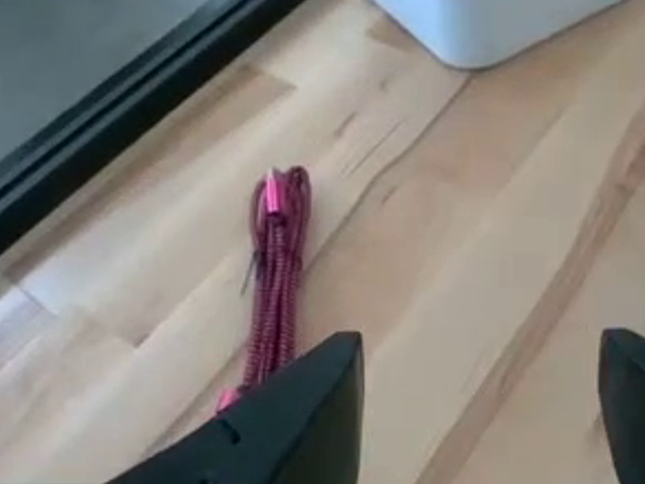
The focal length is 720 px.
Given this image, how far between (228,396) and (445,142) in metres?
0.167

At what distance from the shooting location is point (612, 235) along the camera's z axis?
30.9 cm

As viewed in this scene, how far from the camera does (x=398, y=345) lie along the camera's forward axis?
0.974 ft

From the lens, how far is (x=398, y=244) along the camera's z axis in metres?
0.328

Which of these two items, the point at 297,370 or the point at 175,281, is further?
the point at 175,281

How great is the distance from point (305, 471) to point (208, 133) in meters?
0.335

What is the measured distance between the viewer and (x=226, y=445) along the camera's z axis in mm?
71

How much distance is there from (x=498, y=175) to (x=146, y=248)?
172mm

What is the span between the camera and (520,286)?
30.3cm

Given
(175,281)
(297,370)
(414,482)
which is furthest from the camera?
(175,281)

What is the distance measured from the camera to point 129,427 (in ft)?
0.978

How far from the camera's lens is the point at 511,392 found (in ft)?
0.902

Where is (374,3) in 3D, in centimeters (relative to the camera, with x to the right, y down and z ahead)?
(3.3, -14.8, 44.1)

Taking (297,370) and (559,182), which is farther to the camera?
(559,182)

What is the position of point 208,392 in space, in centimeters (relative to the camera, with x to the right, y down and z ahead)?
(-4.5, 6.1, 30.1)

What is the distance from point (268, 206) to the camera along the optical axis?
32.9 centimetres

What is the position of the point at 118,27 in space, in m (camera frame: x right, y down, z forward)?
(-0.515, -0.549, 1.899)

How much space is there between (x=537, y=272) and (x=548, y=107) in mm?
105

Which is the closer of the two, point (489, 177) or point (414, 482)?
point (414, 482)

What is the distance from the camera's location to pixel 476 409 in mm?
274

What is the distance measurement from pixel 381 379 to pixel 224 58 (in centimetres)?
22.8

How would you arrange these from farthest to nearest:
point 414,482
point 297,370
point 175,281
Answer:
point 175,281, point 414,482, point 297,370

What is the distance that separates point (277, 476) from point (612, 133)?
0.325m
